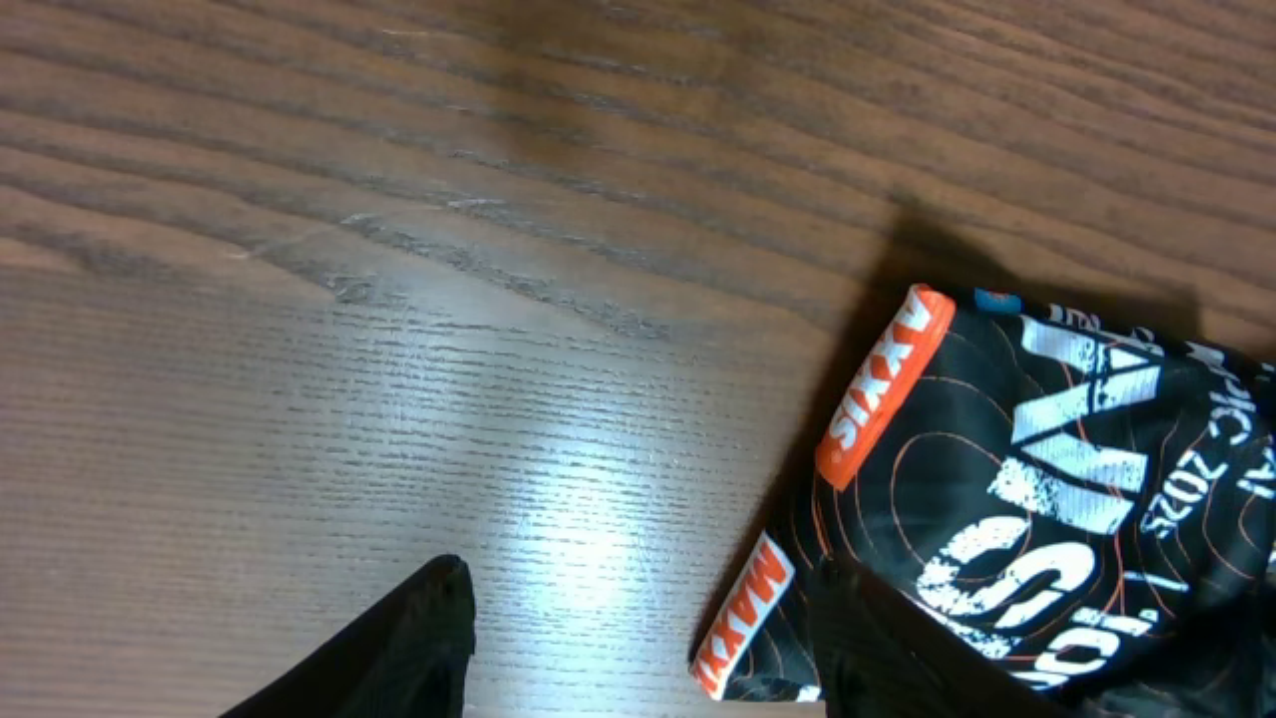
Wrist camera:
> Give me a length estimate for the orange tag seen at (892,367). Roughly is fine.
6 cm
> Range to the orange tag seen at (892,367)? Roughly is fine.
18 cm
